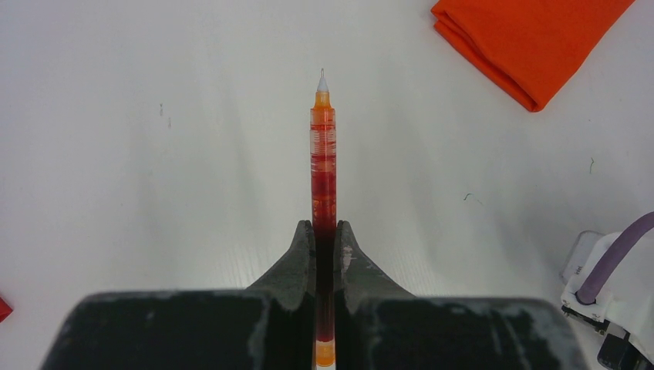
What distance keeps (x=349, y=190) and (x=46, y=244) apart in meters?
0.28

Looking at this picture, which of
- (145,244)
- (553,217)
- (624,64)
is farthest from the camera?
(624,64)

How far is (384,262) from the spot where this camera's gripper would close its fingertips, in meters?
0.17

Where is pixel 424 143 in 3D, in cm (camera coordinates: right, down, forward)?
(9.1, -4.2, 32.9)

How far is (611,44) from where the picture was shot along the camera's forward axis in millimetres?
359

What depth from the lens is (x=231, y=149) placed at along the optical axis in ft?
1.05

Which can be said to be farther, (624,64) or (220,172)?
(624,64)

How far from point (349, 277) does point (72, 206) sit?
0.33 m

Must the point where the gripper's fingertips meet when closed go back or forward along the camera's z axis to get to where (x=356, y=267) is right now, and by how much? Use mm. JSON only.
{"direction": "back", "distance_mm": 57}

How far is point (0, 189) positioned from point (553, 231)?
518 millimetres

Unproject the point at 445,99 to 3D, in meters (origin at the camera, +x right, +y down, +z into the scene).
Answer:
(0.115, -0.088, 0.338)

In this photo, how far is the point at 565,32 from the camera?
13.46 inches

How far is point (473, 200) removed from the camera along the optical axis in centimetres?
32.1

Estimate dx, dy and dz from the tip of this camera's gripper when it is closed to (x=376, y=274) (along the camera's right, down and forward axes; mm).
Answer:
(14, 5, -60)

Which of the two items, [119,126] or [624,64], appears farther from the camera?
[624,64]

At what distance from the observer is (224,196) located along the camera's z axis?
0.31 metres

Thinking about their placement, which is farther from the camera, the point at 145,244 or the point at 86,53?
the point at 86,53

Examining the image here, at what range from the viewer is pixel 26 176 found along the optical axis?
0.30 metres

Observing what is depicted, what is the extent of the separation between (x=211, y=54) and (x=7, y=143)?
0.21 meters

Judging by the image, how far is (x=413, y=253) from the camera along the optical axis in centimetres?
30.9

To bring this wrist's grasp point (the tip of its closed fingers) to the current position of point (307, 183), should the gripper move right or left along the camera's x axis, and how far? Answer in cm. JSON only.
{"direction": "left", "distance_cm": 2.2}

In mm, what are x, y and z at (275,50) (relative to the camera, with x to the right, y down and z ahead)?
(-58, -139, 339)

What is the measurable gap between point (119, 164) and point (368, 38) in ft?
0.90

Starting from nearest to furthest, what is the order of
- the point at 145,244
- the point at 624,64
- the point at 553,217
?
the point at 145,244 → the point at 553,217 → the point at 624,64

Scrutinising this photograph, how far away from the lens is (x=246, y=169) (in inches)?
12.44

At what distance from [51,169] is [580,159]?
513 millimetres

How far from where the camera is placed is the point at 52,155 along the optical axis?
1.015 ft
